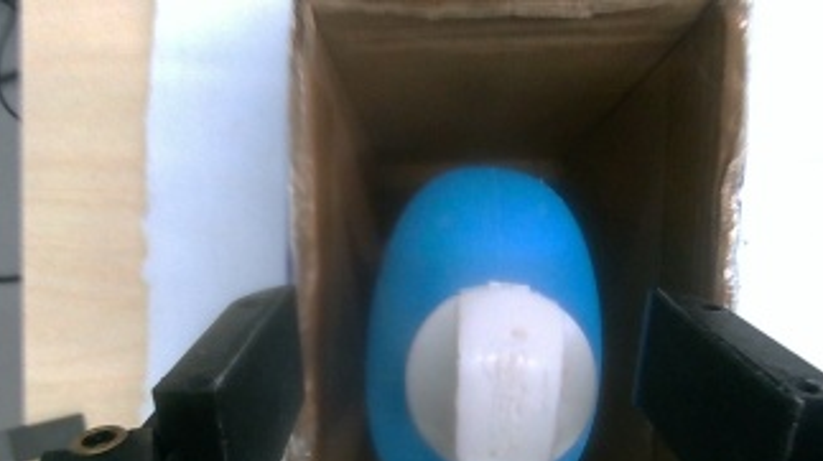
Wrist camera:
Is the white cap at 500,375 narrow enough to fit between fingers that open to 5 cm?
Yep
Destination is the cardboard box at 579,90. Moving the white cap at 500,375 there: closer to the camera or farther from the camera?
Farther
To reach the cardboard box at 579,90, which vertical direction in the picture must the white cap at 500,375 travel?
Up
